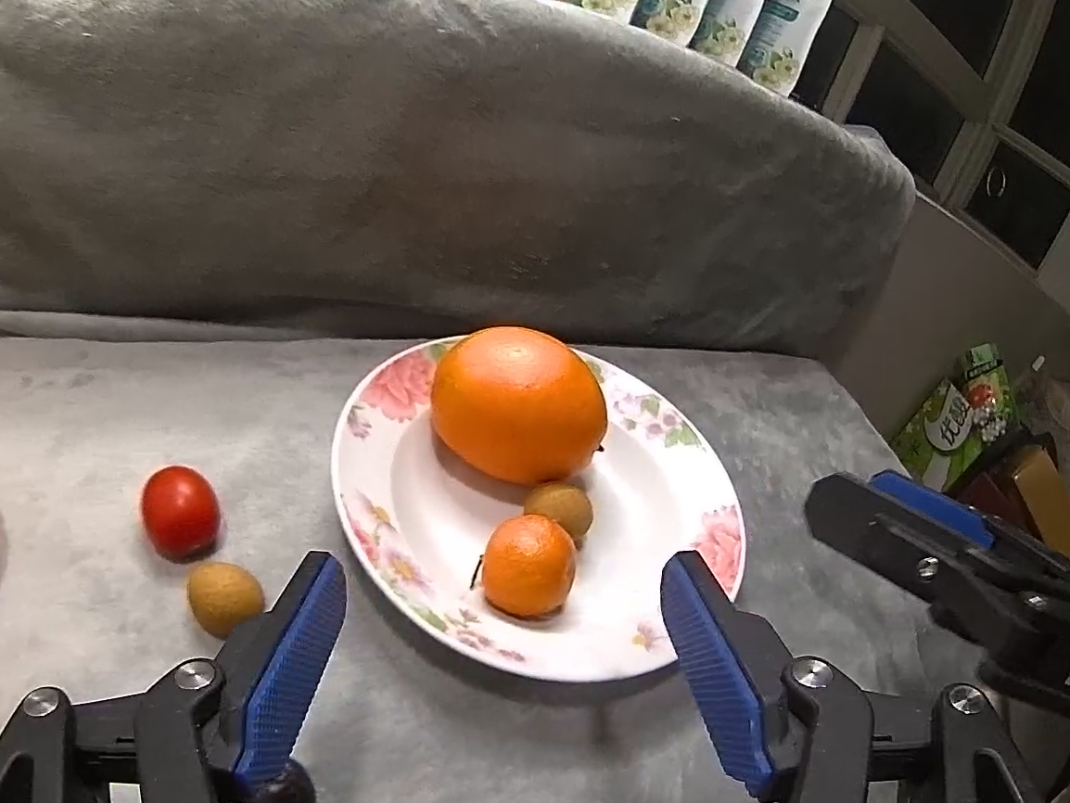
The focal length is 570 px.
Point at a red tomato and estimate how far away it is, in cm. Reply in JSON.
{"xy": [179, 512], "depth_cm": 17.8}
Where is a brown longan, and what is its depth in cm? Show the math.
Location: (559, 510)
Edge pixels: (534, 489), (591, 524)
Apparent size = √((591 − 534)² + (524 − 489)²) = 67 px
Physical size ≈ 2.8 cm
Depth = focal length × physical size / apparent size = 570 × 2.8 / 67 = 23.8 cm
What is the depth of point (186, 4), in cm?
16.4
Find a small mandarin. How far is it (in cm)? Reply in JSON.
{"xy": [529, 566], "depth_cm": 19.3}
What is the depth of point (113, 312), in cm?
25.8
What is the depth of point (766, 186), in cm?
32.6
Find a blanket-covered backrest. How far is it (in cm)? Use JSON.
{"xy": [330, 148], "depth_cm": 22.9}
